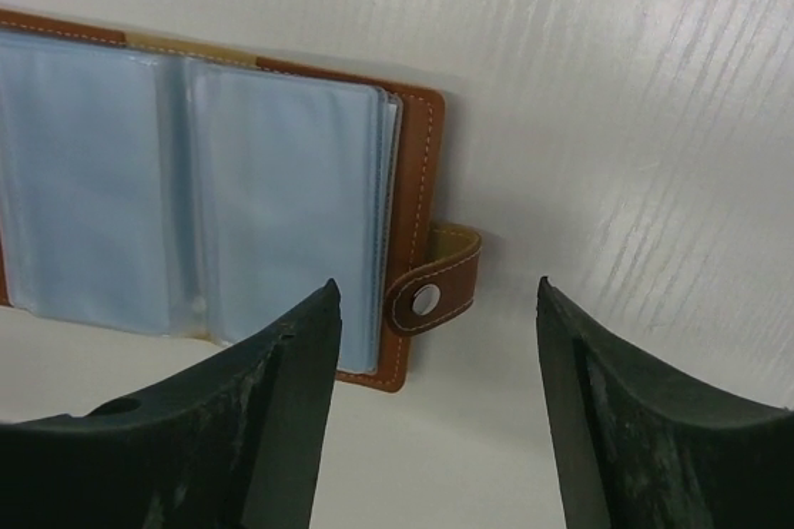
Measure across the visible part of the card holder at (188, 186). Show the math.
Real span: about 9.5 cm
Edge pixels: (200, 334), (255, 57)
Span in pixels = sqrt((255 - 200)^2 + (334 - 57)^2) = 282 px
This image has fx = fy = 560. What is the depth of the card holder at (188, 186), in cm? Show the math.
Distance from the camera = focal length * real span / span in pixels = 560 * 9.5 / 282 = 18.9 cm
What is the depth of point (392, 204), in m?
0.17
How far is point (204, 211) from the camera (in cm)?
17.6
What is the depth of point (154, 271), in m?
0.18
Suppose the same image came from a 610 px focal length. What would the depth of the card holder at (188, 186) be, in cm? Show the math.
Distance from the camera = focal length * real span / span in pixels = 610 * 9.5 / 282 = 20.5 cm
